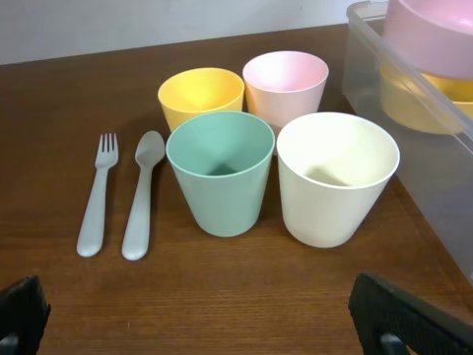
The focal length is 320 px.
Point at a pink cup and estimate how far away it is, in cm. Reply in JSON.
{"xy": [285, 75], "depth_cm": 32.1}
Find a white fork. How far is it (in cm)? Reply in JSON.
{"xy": [90, 236], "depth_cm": 28.4}
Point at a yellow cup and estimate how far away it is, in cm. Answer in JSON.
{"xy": [204, 90], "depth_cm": 31.9}
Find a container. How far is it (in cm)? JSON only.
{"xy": [455, 174], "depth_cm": 21.2}
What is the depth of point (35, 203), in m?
0.330
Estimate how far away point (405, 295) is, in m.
0.076
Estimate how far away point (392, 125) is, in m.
0.287
